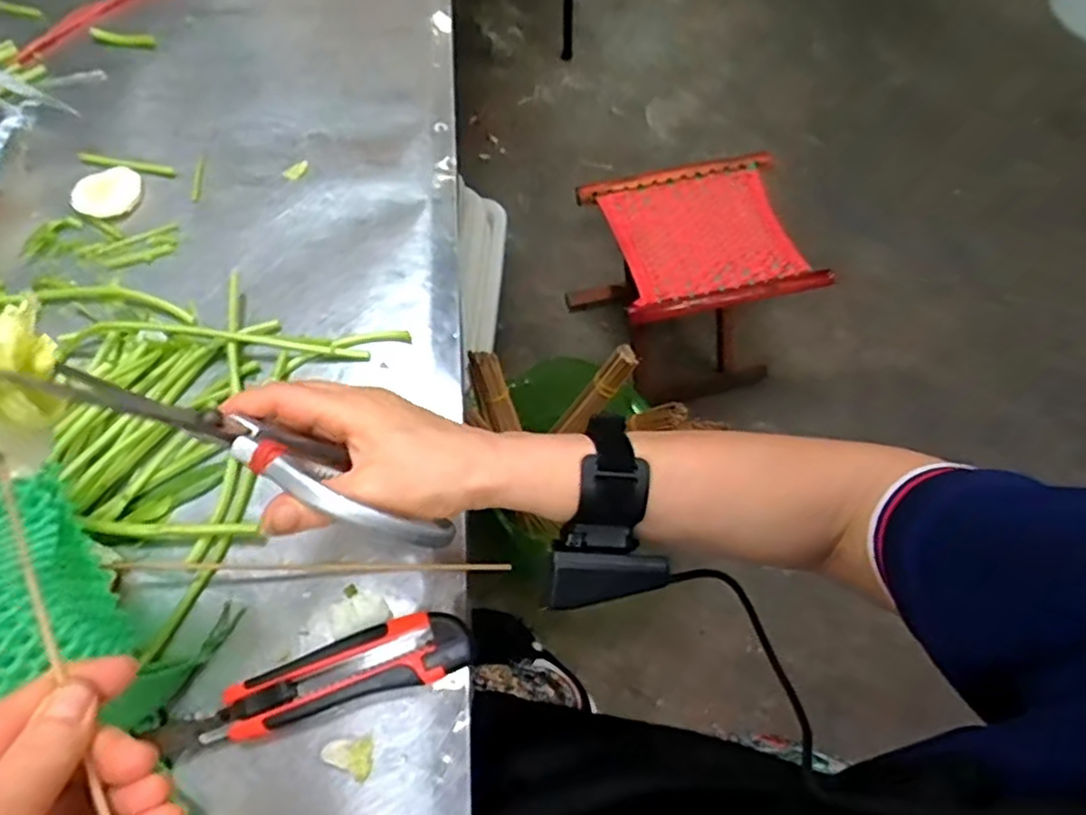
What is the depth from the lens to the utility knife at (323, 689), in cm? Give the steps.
Edges: (143, 737), (470, 632)
Actual span across the view ≈ 19.8 cm
Apparent span = √((470 - 143)² + (737 - 632)²) = 343 px
Focal length ≈ 700 px
Depth = focal length · actual span / apparent span = 700 · 19.8 / 343 = 40.4 cm
